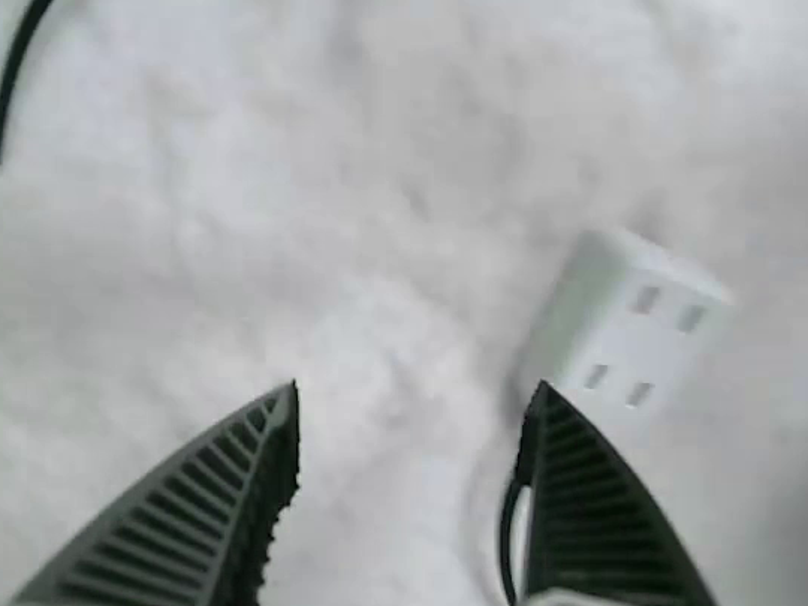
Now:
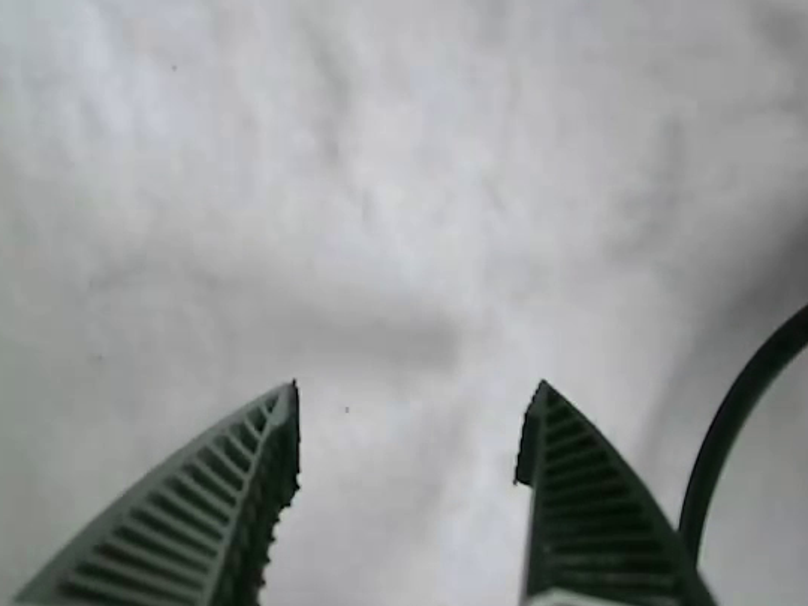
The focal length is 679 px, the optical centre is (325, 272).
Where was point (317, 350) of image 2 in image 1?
hidden
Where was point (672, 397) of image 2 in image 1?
[481, 523]
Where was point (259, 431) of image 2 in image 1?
on the gripper
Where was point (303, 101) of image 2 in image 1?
[174, 438]
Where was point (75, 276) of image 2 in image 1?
hidden
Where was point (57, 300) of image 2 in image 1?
hidden
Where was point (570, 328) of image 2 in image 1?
[397, 506]
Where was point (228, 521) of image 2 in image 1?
on the gripper
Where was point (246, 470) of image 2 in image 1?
on the gripper
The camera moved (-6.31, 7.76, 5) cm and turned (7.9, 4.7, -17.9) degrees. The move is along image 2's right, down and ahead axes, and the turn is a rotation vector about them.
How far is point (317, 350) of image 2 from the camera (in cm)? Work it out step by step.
Match in image 1: hidden, so can't triangulate
Depth ≈ 12.7 cm
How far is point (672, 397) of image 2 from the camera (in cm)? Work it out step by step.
Match in image 1: (481, 523)
Lens distortion: small
Corrected for the turn = (481, 523) rotated by (-7.9, -4.7, 17.9) degrees = (329, 661)
Shift in x = 329 - 672 = -343 px
Pixels from centre = 329 - 325 = 4 px
Depth = (focal length × move right - pixels from centre × move ahead) / shift = (679 × (-6.31) - 4 × 5) / (-343) = (-4284.49 - 20) / (-343) = -4304.49 / (-343) = 12.5 cm
